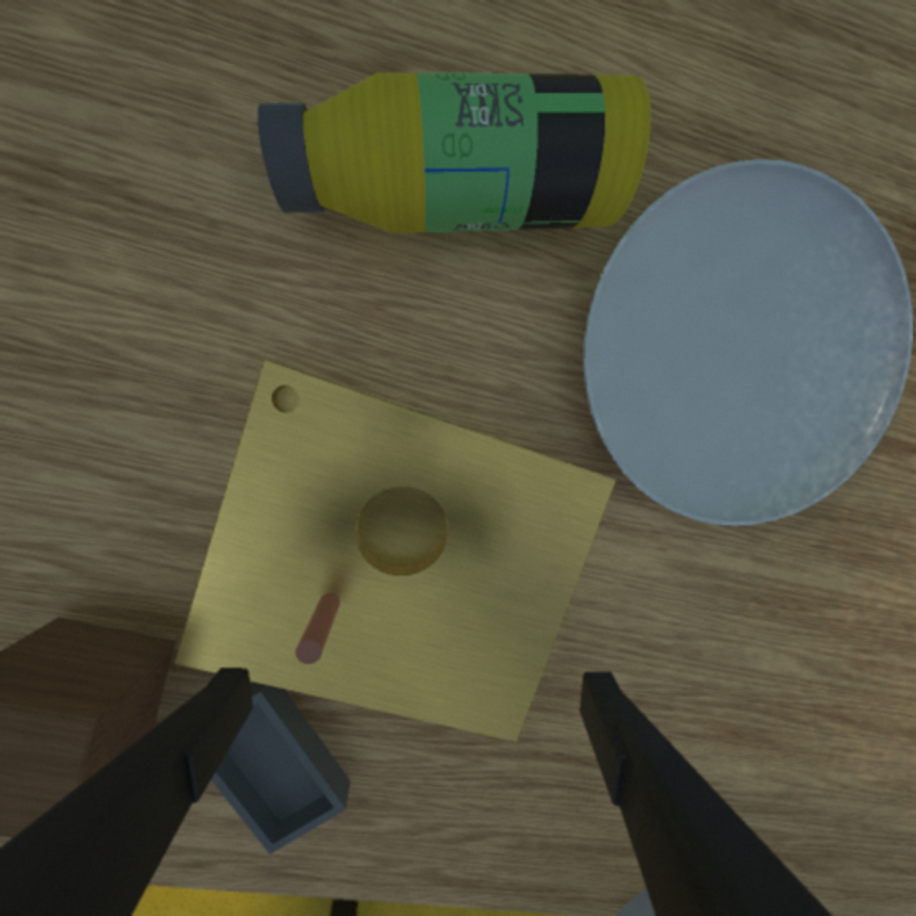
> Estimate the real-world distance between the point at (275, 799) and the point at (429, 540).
14 centimetres
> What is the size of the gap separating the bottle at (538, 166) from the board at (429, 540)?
5 centimetres
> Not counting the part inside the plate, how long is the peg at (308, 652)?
3 centimetres
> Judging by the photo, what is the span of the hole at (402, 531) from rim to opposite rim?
4 centimetres
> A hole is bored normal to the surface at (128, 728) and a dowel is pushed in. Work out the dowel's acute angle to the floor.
0 deg
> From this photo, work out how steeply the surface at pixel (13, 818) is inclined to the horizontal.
0 deg
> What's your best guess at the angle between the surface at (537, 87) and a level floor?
25 deg
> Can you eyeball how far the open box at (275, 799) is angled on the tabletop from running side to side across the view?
61 deg
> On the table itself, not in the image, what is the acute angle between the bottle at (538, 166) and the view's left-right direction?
4 deg
